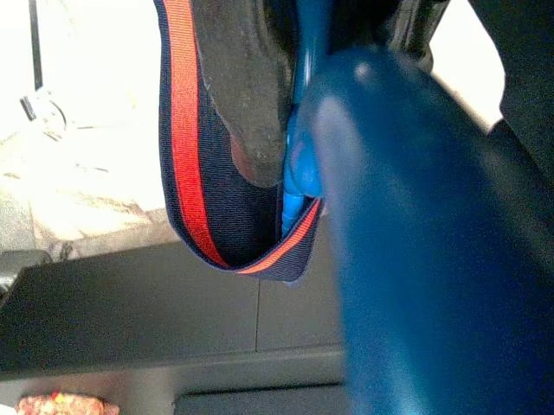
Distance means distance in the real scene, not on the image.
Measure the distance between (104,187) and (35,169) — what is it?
0.198m

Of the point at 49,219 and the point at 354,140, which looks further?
the point at 49,219

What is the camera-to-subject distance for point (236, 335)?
679mm

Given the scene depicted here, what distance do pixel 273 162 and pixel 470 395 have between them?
0.052m

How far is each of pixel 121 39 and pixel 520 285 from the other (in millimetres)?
879

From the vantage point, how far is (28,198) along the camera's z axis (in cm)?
110.1

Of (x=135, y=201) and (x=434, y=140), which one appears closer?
(x=434, y=140)

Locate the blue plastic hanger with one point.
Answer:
(298, 164)

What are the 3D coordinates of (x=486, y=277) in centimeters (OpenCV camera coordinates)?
(2.6, 0.8, 4.2)

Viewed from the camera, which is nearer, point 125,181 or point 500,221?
point 500,221

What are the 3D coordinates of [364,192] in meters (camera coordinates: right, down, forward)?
(0.014, -0.003, 0.056)

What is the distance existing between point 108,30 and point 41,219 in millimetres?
750

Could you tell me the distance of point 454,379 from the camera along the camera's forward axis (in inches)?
1.55

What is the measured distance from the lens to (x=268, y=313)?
69.0cm

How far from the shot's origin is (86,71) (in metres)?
0.791

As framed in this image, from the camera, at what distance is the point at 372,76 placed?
2.42 inches

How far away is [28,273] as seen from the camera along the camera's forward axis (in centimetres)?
97.5

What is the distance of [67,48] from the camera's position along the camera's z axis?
0.756m
